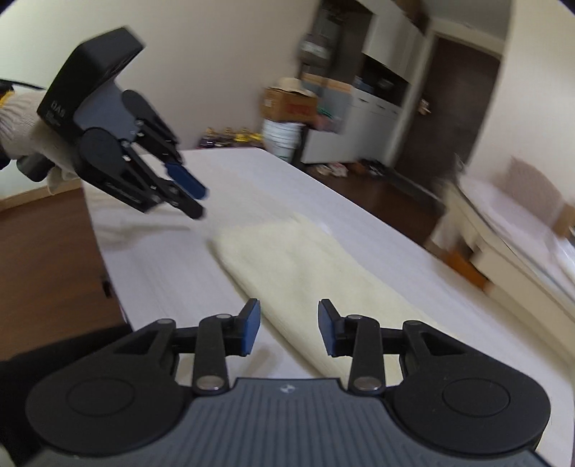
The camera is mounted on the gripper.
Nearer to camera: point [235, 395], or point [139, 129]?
Point [235, 395]
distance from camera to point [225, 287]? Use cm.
About 23.2 centimetres
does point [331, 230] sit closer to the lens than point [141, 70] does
Yes
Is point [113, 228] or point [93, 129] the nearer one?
Point [93, 129]
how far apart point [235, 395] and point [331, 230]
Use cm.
About 32.5 centimetres
